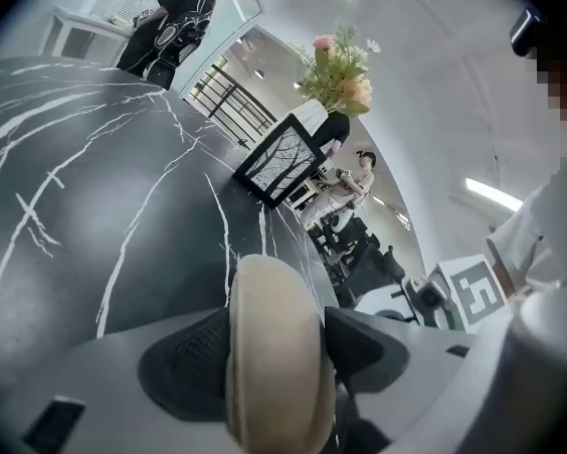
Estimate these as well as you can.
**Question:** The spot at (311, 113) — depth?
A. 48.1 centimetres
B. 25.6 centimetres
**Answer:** B

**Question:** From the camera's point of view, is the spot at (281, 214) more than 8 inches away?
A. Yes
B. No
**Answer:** A

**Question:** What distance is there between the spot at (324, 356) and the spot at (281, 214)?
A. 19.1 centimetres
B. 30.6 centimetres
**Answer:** B

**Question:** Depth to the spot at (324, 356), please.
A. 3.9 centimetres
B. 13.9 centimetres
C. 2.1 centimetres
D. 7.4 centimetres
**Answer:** D

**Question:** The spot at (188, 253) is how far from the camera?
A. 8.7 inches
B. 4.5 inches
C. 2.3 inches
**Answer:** B

